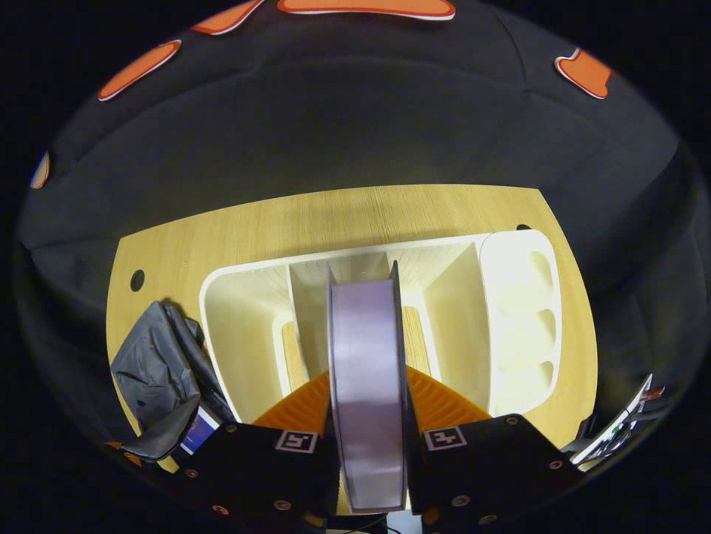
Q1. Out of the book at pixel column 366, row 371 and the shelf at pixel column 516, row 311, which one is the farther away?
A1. The shelf

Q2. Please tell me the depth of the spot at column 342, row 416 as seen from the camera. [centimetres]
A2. 9.7 cm

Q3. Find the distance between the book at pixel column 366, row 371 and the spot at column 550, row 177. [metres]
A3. 0.609 m

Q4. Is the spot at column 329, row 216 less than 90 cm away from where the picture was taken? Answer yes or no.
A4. Yes

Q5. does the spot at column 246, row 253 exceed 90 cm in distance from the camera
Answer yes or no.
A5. No

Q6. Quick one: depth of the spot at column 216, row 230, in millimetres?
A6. 407 mm

